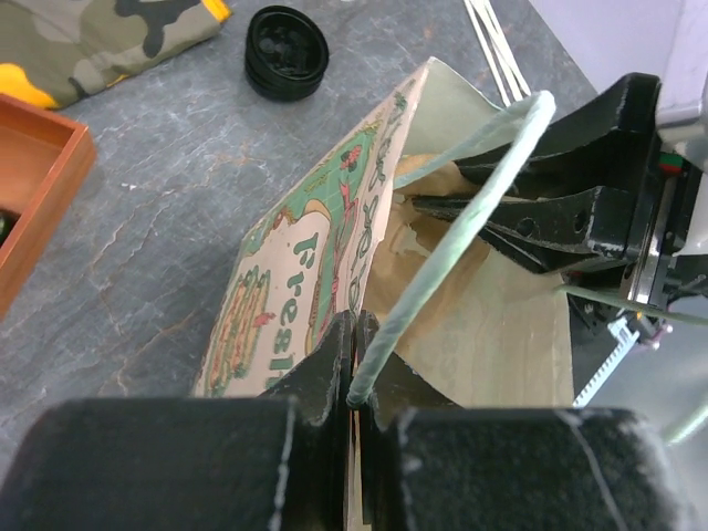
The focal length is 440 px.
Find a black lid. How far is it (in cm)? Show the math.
Location: (285, 47)
Edges: (245, 51), (328, 55)
Size in pixels = √((328 - 245)² + (55 - 51)²) = 83 px
Physical size ≈ 9.0 cm
Distance = focal length × physical size / size in pixels = 440 × 9.0 / 83 = 47.7 cm
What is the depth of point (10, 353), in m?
0.333
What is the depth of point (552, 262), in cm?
20.5
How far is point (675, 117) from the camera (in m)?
0.096
